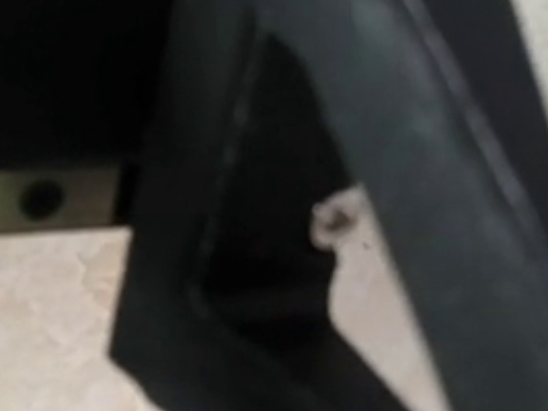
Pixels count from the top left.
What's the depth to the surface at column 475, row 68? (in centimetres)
around 7.2 centimetres
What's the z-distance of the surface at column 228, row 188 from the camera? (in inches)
around 3.9 inches
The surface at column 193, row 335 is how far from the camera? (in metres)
around 0.105 metres
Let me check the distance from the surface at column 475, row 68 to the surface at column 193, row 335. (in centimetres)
around 4.5 centimetres
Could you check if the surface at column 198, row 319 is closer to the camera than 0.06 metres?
no
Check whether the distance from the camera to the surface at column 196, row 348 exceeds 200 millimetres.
no
